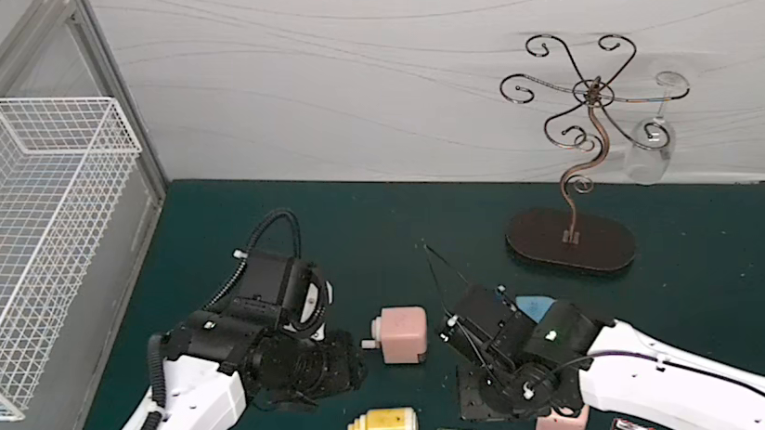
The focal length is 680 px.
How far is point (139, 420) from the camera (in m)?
0.499
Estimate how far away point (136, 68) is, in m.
1.071
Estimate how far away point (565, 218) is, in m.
1.107
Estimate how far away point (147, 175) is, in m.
1.210
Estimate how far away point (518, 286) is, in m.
1.111
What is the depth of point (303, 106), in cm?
113.5
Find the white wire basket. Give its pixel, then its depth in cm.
(23, 201), 77.9 cm
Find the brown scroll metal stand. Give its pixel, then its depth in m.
(568, 238), 1.136 m
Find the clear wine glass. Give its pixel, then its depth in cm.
(645, 161), 102.8 cm
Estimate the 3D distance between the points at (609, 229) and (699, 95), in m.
0.306
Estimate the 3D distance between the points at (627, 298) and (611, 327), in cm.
55.6
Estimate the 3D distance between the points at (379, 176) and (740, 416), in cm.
86.1
